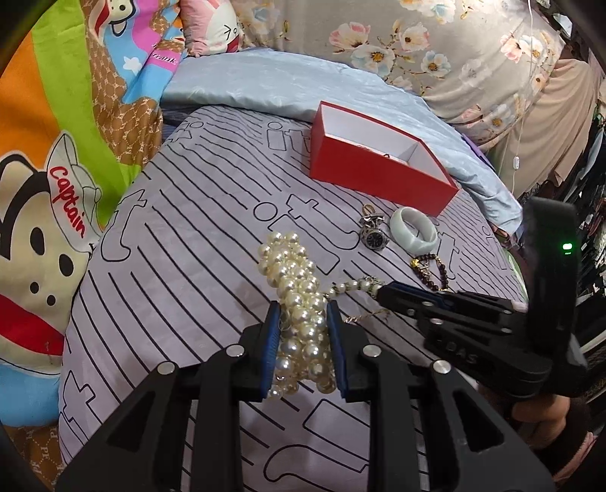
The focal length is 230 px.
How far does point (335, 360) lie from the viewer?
0.261 ft

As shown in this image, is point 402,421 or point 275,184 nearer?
point 402,421

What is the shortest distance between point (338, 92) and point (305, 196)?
1.668 feet

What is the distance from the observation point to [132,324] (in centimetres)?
13.6

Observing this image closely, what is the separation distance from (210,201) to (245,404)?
19.4 cm

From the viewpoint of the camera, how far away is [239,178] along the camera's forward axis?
26.5 centimetres

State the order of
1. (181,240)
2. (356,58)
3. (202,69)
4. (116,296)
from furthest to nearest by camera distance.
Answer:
(356,58), (202,69), (181,240), (116,296)

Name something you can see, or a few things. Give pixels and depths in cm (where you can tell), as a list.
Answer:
- multi-strand pearl bracelet [293,288]
- grey striped bedsheet [189,265]: 18.2 cm

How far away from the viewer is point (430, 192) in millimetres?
307

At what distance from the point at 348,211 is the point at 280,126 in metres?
0.22

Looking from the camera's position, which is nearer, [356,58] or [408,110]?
[408,110]

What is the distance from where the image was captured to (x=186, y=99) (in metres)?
0.36

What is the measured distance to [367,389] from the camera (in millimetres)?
62

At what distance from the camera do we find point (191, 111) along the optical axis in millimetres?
387

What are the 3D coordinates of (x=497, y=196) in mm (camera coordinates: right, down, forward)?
(619, -157, 537)

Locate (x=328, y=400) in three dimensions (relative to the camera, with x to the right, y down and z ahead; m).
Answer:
(0.020, 0.117, 0.148)

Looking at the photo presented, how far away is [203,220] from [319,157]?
16.2 centimetres

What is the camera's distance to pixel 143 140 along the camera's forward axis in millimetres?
286
